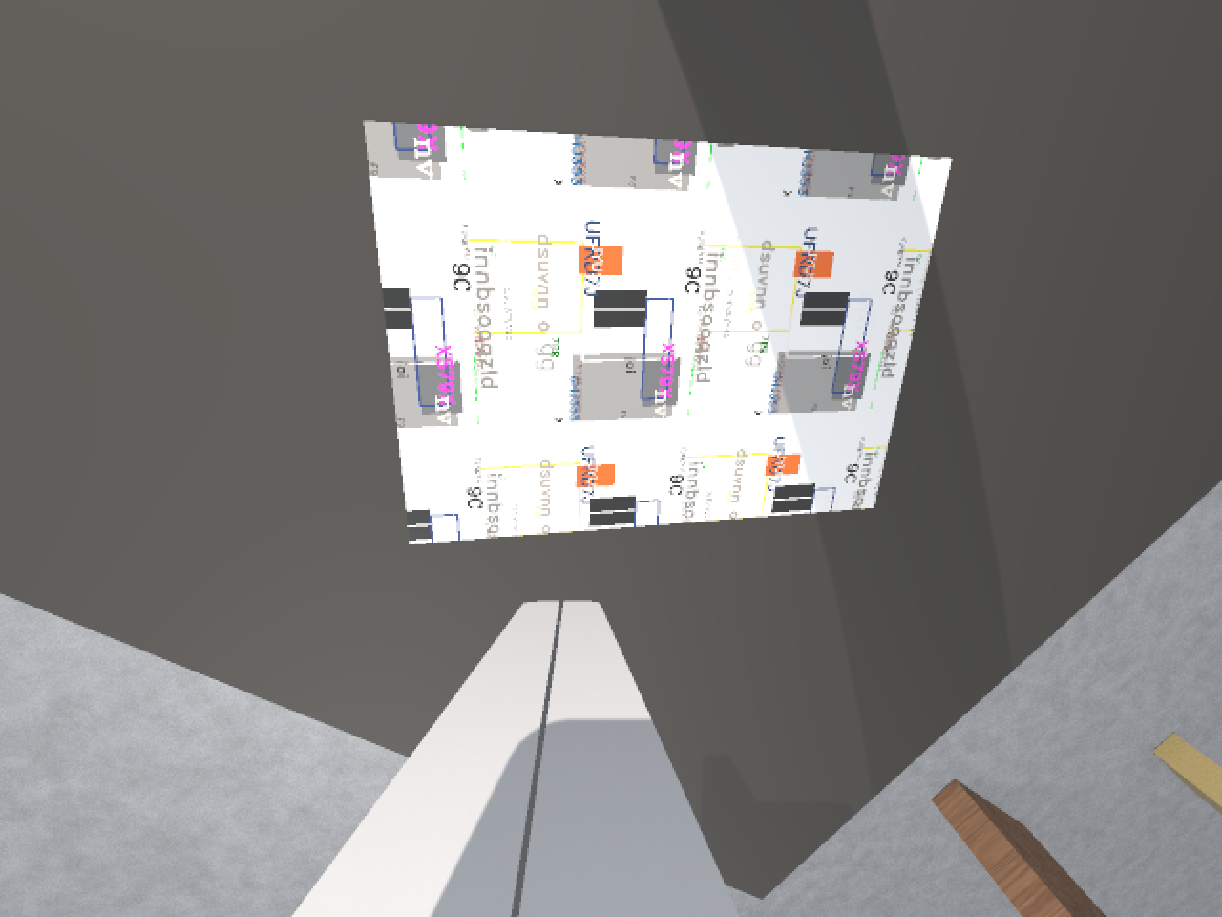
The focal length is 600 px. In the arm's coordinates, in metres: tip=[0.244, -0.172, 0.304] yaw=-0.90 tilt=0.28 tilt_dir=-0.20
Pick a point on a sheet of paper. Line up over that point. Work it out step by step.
Sheet of paper: pixel (642, 325)
Going straight down, the gripper lands at: (503, 352)
Offset right in the picture ≈ 0.074 m
Offset up in the picture ≈ 0.010 m
Picture right, in the arm's axes = (cos(yaw), sin(yaw)) = (cos(-0.90), sin(-0.90)) = (0.622, -0.783)
Picture up, in the arm's axes = (-sin(yaw), cos(yaw)) = (0.783, 0.622)
Move = offset right * picture right + offset up * picture up = 0.074 * (0.622, -0.783) + 0.010 * (0.783, 0.622) = (0.054, -0.052) m
New position = tip + move = (0.244, -0.172) + (0.054, -0.052) = (0.298, -0.224) m
Length of the move = sqrt(0.054^2 + (-0.052)^2) = 0.075 m
Lined up before moving (within 0.02 m)? 0.075 >= 0.02, so no
